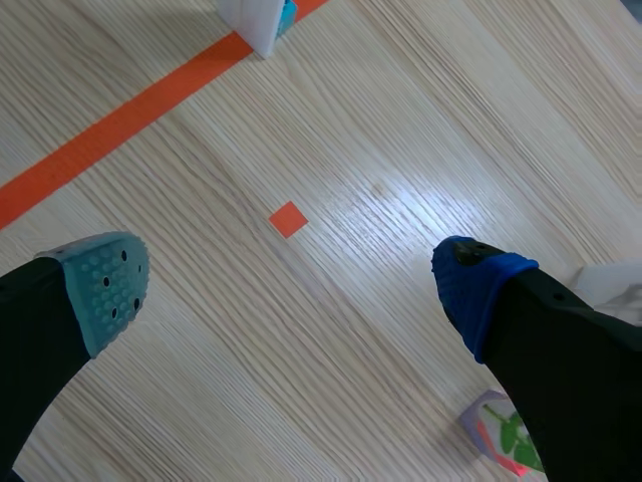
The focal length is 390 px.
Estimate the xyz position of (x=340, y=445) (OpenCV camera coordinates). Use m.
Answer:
(0.009, 0.136, 0.257)

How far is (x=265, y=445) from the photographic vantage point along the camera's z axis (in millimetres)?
246

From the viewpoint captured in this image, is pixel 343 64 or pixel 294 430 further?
pixel 343 64

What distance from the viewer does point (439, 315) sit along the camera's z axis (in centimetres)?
28.6

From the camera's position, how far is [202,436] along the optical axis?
23.7cm

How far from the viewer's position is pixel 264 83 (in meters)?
0.28

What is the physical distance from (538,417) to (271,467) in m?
0.21

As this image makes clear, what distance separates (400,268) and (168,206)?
0.16m

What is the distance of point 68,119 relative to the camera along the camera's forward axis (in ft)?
0.79

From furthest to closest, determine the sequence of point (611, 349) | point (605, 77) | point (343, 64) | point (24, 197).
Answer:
point (605, 77), point (343, 64), point (24, 197), point (611, 349)

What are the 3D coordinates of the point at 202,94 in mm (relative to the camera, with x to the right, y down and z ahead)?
(-85, -98, 264)

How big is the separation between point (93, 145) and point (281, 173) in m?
0.12

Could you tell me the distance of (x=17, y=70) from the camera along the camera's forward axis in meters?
0.24

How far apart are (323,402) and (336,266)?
0.09 metres

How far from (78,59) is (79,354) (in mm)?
235

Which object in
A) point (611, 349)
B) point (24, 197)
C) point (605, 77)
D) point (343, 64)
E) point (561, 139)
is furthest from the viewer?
point (605, 77)

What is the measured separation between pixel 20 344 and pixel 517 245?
0.32 m

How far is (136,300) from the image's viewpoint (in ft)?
0.37

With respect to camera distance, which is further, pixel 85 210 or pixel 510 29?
pixel 510 29

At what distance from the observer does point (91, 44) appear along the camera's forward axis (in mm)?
251

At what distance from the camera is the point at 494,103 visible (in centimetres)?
32.2

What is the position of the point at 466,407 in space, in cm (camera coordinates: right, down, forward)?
(10.1, 12.2, 28.2)

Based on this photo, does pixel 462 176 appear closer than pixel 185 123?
No
